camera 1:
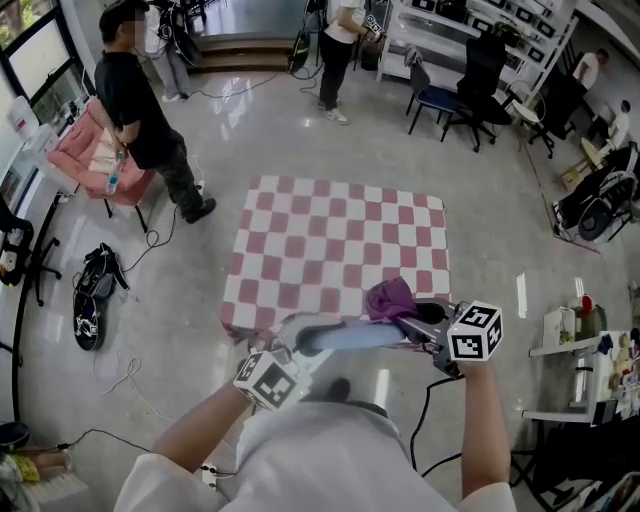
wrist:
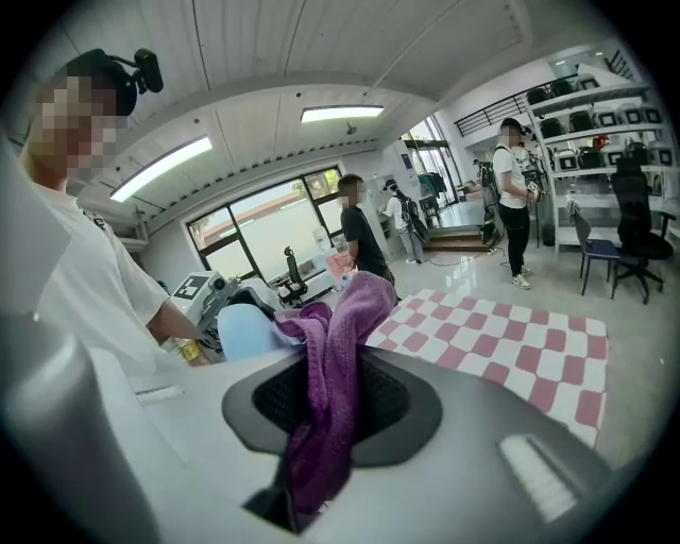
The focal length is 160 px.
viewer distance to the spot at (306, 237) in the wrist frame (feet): 11.4
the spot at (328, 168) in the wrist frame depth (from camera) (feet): 11.5
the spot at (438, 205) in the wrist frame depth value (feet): 13.6
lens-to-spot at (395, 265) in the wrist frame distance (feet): 10.4
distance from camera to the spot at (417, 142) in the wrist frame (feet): 13.1
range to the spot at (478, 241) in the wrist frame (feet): 7.1
